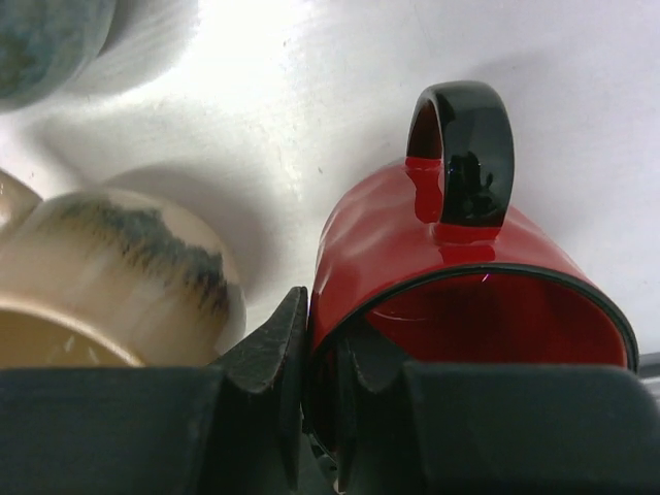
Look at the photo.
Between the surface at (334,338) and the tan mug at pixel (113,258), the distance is 7 centimeters.
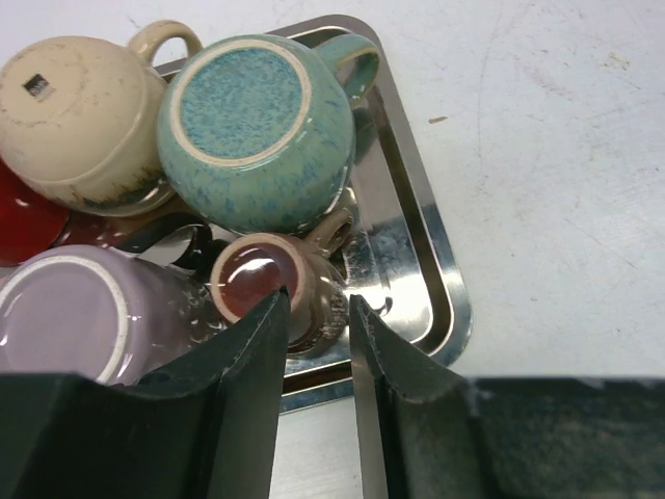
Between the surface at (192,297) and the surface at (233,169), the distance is 8 centimeters.
